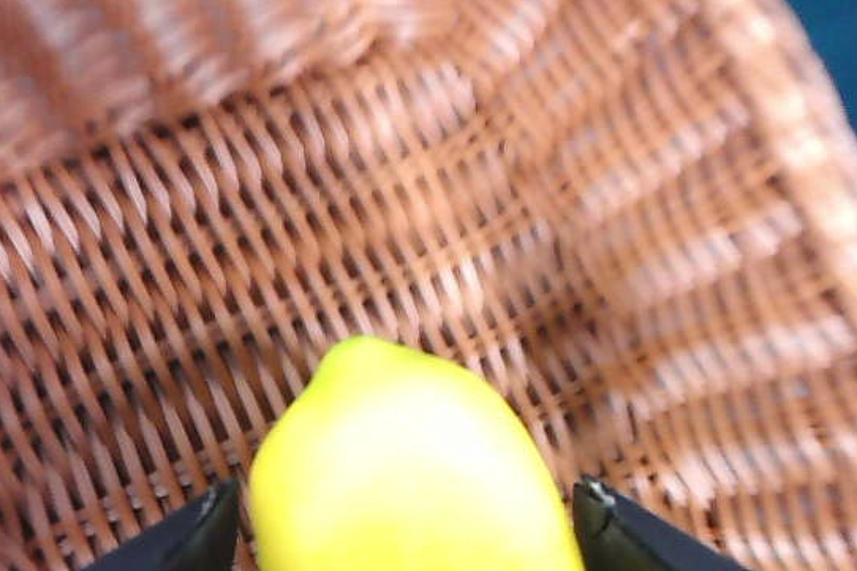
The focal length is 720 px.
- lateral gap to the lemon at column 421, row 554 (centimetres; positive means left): -0.2
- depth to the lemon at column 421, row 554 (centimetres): 10.3
